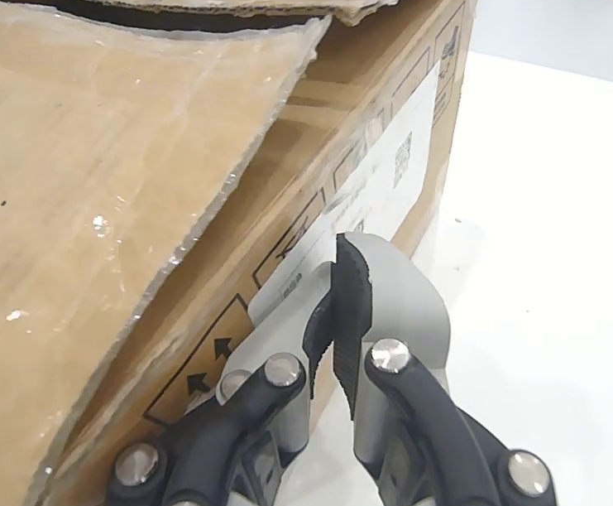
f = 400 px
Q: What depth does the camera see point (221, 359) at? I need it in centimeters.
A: Estimated at 9.6 cm.
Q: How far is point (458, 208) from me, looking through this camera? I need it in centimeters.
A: Looks like 28.8 cm.
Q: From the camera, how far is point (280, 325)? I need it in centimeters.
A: Around 10.1 cm.
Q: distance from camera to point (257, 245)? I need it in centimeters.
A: Point (257, 245) sits about 9.3 cm away.
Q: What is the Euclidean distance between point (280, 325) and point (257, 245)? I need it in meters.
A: Roughly 0.022 m.
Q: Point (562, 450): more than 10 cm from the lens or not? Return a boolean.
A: True
